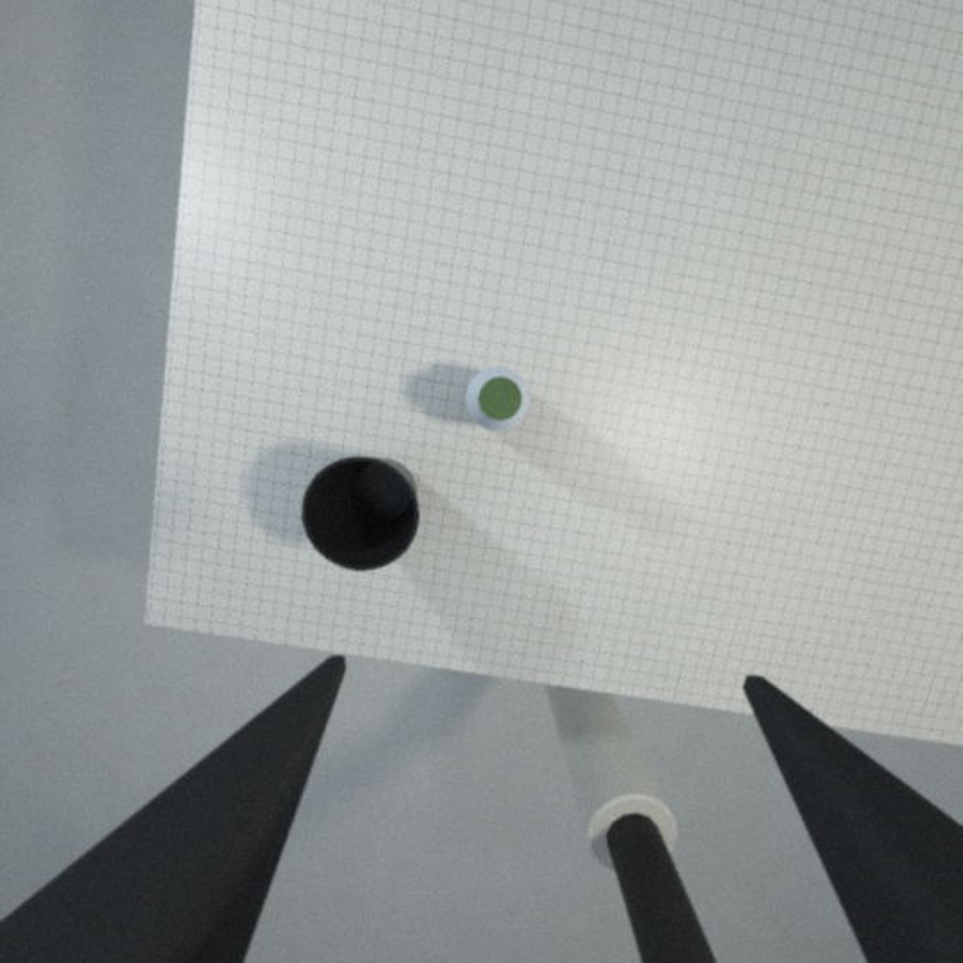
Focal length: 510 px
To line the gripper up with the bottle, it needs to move 1.7cm to the left.
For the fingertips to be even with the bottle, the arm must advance 25.4cm.
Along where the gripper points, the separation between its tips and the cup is 30.8cm.
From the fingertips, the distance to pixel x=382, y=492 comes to 35.7cm.
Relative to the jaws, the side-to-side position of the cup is 13.8cm to the left.
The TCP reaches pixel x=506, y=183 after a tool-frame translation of 1.5cm to the left, 14.1cm up and 40.1cm forward.
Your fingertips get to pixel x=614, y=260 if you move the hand 8.0cm to the right, 8.2cm up and 39.2cm forward.
